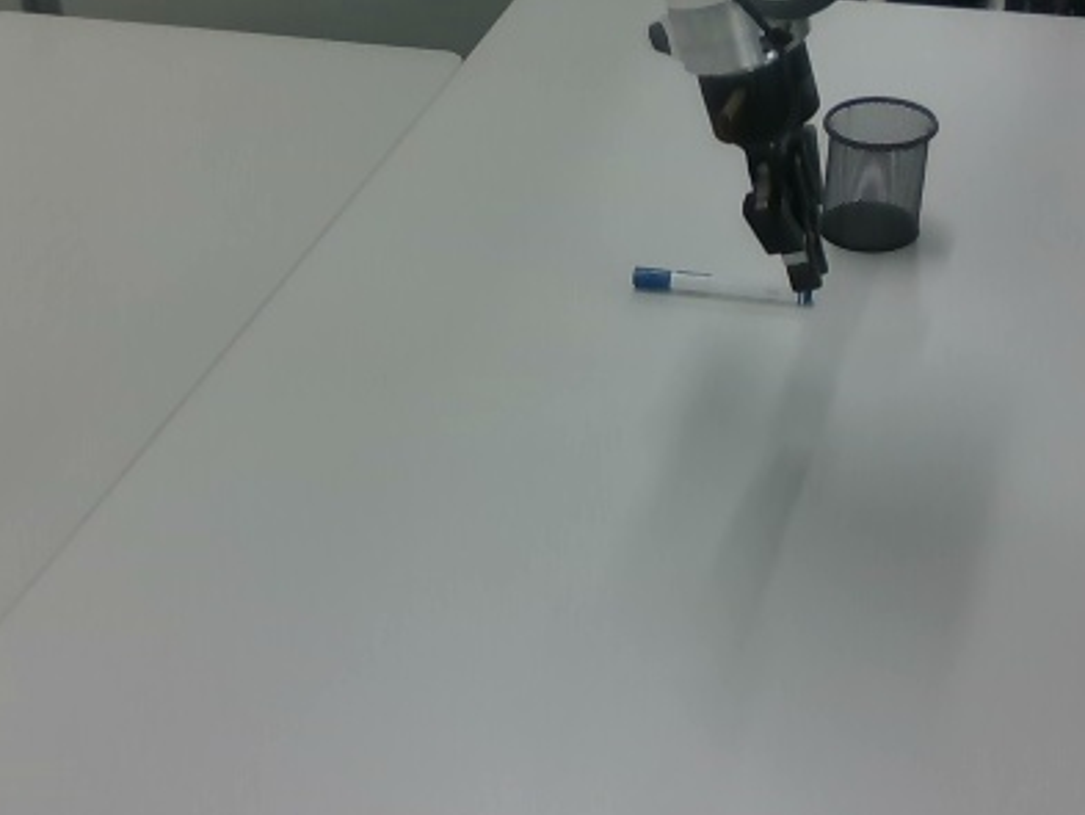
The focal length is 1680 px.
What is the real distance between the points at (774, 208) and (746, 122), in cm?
6.0
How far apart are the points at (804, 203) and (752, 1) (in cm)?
21.1
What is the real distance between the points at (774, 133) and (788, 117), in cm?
1.4
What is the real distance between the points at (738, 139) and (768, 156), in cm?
2.3
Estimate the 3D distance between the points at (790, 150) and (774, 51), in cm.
9.0
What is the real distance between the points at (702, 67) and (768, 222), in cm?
11.3
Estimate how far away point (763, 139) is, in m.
1.13
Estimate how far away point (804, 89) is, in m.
1.12
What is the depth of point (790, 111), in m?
1.12
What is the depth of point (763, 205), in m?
1.13
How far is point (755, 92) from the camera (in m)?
1.11
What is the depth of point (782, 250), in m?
1.17
